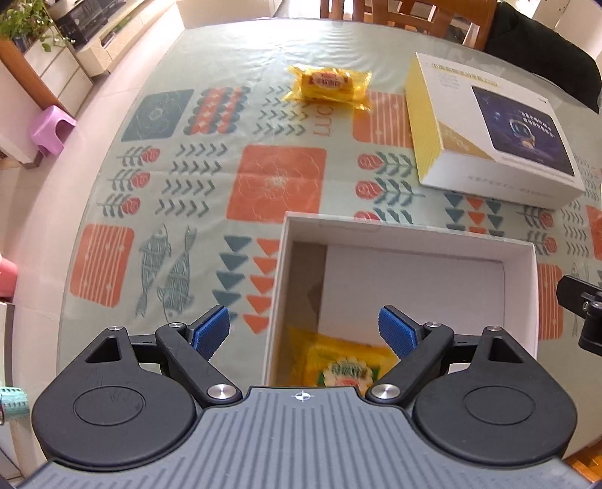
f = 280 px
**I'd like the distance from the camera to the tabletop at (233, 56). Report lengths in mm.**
398

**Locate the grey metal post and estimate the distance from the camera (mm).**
grey metal post not found

